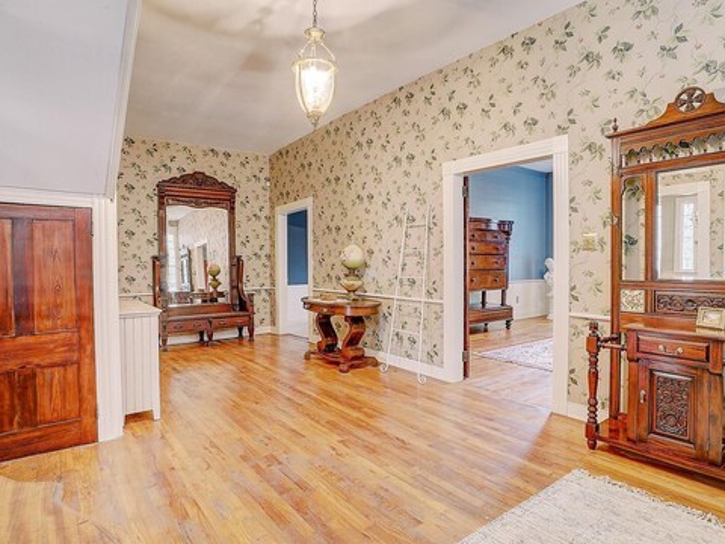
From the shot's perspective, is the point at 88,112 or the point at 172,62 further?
the point at 172,62

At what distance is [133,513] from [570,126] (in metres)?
3.55

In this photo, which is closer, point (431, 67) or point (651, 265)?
point (651, 265)

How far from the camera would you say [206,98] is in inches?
186

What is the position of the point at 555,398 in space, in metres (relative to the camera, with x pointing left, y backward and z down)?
(-1.47, -3.25, 0.96)

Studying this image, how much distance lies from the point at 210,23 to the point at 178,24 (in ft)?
0.78

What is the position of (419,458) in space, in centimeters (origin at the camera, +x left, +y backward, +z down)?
(-34, -255, 110)

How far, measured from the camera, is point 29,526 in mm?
1481

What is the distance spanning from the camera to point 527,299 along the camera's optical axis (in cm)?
804

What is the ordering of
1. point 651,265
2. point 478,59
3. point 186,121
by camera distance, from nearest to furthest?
point 651,265
point 478,59
point 186,121

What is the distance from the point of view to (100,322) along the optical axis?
2.92m

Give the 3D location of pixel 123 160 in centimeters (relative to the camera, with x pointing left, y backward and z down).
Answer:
(324, -598, -151)

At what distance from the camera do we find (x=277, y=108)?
16.5 ft

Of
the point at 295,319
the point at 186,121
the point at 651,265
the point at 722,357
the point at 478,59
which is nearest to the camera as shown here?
the point at 722,357

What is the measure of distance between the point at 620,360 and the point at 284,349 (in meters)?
4.07

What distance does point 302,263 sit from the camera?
331 inches

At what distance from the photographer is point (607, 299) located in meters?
2.95

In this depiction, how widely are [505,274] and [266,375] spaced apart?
4136 millimetres

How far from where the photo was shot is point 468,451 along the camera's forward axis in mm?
2642

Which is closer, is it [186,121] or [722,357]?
[722,357]

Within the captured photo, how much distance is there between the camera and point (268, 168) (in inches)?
281

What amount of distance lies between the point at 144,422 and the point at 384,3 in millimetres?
3473

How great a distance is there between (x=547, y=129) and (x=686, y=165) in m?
1.05
